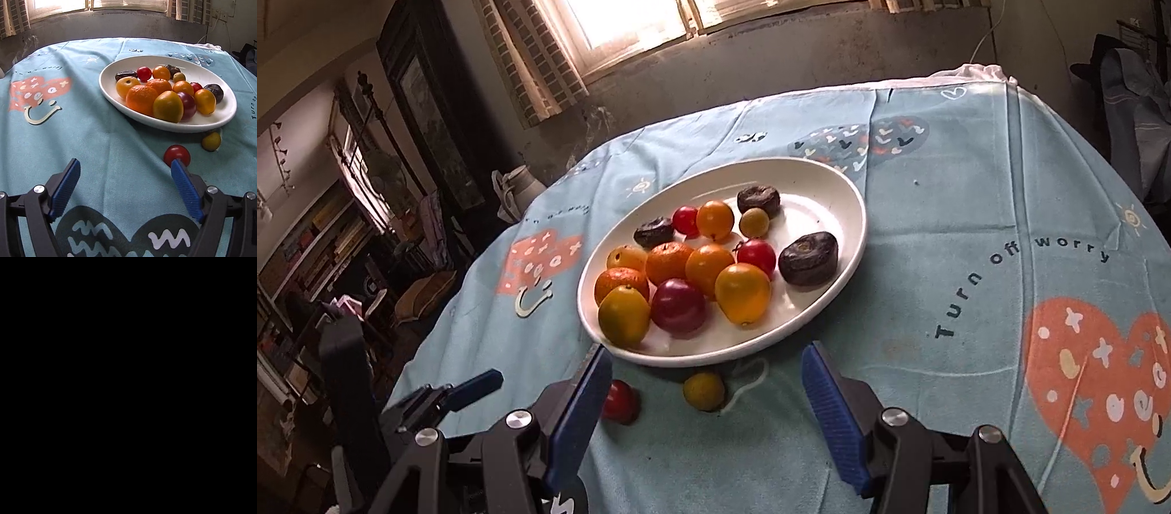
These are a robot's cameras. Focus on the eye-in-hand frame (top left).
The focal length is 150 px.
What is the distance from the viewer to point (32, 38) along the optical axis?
2.468ft

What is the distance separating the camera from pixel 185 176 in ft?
0.30

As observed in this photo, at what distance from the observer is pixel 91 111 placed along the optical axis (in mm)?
218

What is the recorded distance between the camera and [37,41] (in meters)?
0.79

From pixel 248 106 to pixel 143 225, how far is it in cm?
31.4

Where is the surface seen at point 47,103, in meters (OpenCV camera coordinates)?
(-0.141, -0.044, 0.229)

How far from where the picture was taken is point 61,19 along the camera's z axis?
763mm

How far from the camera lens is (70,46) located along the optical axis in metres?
0.49

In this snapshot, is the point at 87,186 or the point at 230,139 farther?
the point at 230,139

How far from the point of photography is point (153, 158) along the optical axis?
164 millimetres

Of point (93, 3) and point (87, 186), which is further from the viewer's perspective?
point (93, 3)

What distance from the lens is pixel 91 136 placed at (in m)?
0.19

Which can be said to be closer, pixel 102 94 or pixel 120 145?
pixel 120 145

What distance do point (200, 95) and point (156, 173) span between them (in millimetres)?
138

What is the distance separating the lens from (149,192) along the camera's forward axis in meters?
0.14

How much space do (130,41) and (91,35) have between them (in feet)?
1.87

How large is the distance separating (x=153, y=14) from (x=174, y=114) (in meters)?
1.02

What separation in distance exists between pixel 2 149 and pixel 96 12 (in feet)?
3.40

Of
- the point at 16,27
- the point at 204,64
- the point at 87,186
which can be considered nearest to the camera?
the point at 87,186

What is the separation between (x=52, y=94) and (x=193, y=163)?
0.26 metres

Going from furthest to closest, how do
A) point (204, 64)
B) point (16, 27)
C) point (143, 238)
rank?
point (16, 27) → point (204, 64) → point (143, 238)

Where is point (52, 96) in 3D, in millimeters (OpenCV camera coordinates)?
(-139, -57, 239)

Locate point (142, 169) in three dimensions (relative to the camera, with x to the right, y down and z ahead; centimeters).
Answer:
(1.6, 4.7, 16.3)
